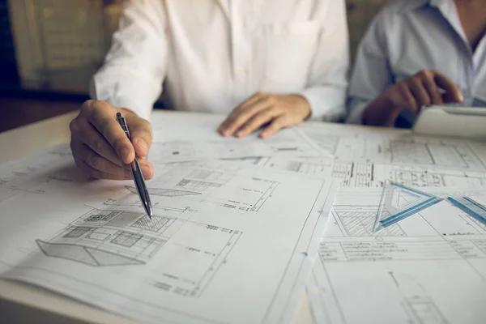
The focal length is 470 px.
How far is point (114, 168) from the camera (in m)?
0.59
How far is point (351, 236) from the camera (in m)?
0.49
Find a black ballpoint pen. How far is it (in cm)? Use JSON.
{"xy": [137, 172], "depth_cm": 55.0}
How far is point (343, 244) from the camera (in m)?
0.47
